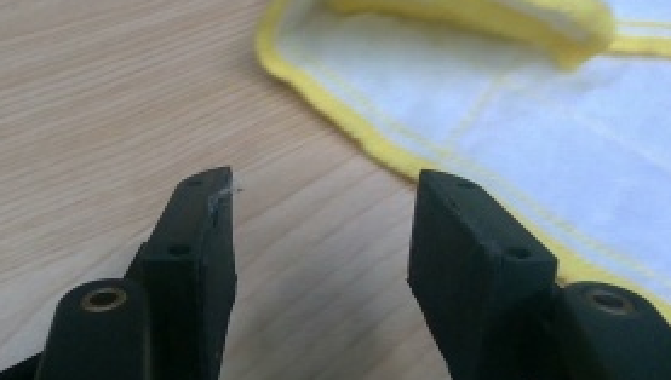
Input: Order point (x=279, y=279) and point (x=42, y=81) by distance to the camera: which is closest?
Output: Point (x=279, y=279).
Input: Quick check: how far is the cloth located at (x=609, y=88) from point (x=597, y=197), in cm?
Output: 4.3 cm.
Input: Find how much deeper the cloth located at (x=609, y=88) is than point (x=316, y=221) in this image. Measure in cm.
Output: 3.6 cm.
